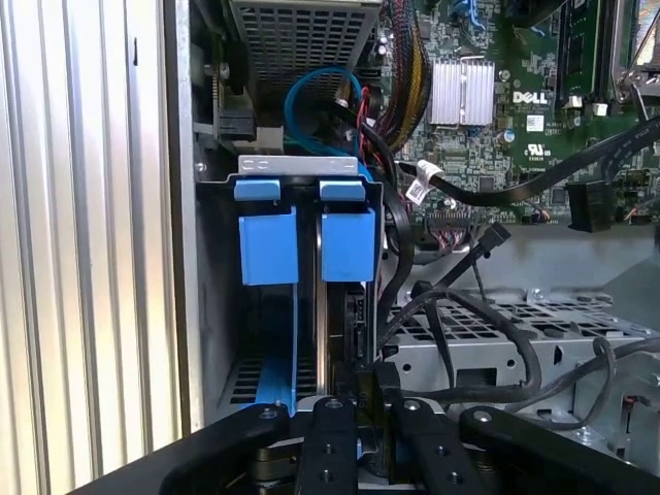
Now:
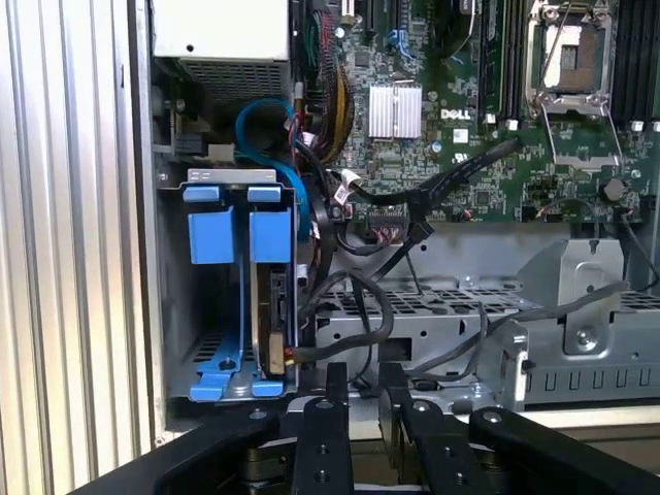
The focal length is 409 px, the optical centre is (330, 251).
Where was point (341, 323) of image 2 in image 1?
[413, 351]
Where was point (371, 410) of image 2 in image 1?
hidden
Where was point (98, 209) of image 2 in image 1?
[106, 210]
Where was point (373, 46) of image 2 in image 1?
[436, 16]
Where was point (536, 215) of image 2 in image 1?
[625, 216]
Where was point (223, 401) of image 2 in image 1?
hidden
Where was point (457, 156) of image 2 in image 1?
[531, 147]
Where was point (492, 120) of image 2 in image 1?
[578, 103]
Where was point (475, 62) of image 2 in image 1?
[555, 35]
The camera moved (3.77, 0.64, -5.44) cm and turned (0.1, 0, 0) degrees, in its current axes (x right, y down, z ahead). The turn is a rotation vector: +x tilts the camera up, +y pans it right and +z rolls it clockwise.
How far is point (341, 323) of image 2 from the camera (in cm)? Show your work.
Same point in image 1: (413, 351)
Lens distortion: small
Without the rotation = (413, 351) rotated by (-0.1, 0, 0) degrees = (413, 352)
Parallax in x = 413 − 341 = 72 px
Pixels from centre = 413 − 330 = 83 px
Depth = (focal length × move right − pixels from centre × move ahead) / parallax = (409 × 3.77 − 83 × (-5.44)) / 72 = (1541.93 − (-451.52)) / 72 = 1993.45 / 72 = 27.7 cm
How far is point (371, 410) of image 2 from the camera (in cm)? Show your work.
Same point in image 1: hidden, so can't triangulate
Estimated depth ≈ 24.7 cm
